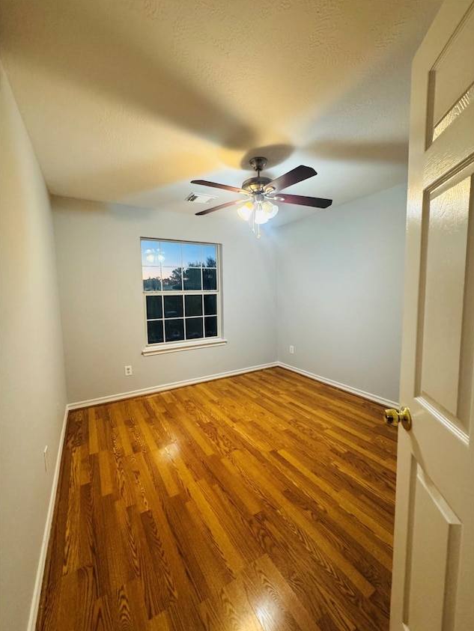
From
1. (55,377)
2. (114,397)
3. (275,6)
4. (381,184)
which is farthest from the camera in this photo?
(114,397)

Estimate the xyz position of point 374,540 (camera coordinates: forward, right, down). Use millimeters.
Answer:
(1351, 749, 1218)

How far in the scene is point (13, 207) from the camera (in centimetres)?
120

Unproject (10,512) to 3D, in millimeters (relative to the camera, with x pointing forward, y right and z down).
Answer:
(895, -813, 708)

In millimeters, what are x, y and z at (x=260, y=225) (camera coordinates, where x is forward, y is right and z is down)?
(4105, 399, -1484)

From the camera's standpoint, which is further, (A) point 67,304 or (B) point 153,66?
(A) point 67,304

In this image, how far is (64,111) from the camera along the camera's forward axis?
1491 millimetres

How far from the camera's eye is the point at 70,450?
2181 mm

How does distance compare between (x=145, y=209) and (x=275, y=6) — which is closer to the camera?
(x=275, y=6)

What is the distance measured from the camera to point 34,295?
1.57 meters

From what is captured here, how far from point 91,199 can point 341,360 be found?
3.69 meters

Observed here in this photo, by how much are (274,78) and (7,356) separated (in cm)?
179

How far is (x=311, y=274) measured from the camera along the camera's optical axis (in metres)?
3.73

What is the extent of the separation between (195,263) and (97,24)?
2.71m

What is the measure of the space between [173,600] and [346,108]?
271cm

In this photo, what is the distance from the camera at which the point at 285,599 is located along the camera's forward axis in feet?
3.59

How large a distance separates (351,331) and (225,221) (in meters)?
2.35

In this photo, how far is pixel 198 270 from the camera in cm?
373

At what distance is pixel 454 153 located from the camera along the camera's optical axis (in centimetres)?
60

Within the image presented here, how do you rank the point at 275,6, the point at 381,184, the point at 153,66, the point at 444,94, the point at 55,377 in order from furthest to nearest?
1. the point at 381,184
2. the point at 55,377
3. the point at 153,66
4. the point at 275,6
5. the point at 444,94

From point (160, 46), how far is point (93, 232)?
2265 millimetres

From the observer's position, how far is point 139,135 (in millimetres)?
1724

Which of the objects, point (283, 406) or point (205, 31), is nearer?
point (205, 31)
